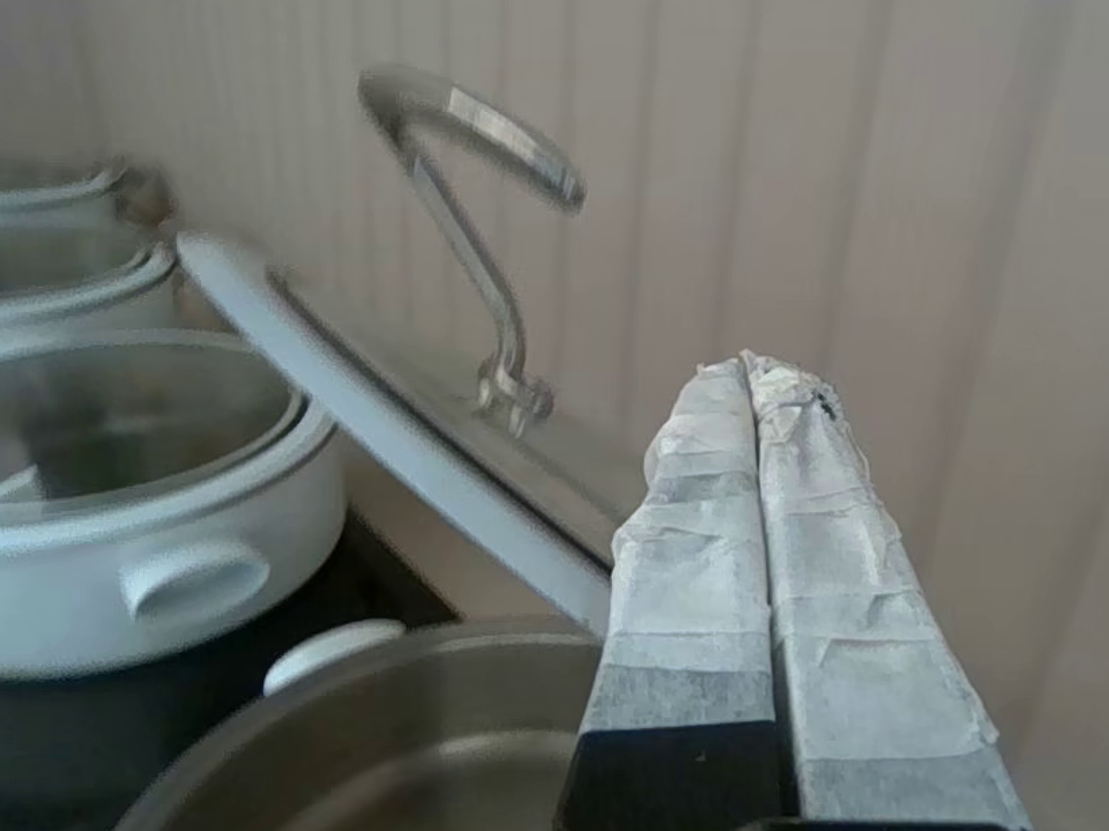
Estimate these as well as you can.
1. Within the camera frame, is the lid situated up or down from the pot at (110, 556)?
up
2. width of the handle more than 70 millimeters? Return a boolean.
false
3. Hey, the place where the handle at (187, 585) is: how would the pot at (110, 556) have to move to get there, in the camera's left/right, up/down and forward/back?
28 millimeters to the right; 22 millimeters down; 30 millimeters forward
